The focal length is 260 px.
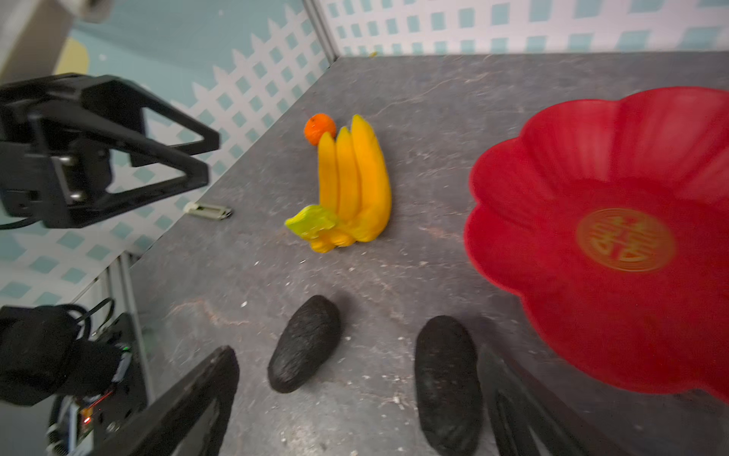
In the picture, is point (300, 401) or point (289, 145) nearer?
point (300, 401)

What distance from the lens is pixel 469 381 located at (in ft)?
0.605

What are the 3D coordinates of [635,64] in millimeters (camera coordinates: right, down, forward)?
(350, -180, 321)

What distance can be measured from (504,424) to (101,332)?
617 millimetres

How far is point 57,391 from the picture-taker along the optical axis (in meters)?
0.312

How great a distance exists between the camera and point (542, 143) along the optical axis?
0.275m

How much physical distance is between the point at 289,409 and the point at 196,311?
0.227m

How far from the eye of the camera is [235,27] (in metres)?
0.596

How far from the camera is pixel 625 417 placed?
17.3cm

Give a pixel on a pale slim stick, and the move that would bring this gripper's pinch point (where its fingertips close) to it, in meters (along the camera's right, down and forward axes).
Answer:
[209, 210], offset (-0.306, -0.065, 0.432)

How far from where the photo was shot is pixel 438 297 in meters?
0.263

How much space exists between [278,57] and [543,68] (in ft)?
1.983

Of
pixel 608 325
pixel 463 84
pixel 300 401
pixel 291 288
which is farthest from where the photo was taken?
pixel 463 84

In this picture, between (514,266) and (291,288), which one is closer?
(514,266)

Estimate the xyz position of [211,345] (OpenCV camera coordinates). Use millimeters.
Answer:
(-199, 162, 344)

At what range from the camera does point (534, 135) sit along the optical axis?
0.897 ft

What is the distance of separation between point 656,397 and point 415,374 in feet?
0.523

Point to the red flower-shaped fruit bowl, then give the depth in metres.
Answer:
(591,158), 0.266 metres

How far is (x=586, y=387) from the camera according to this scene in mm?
187
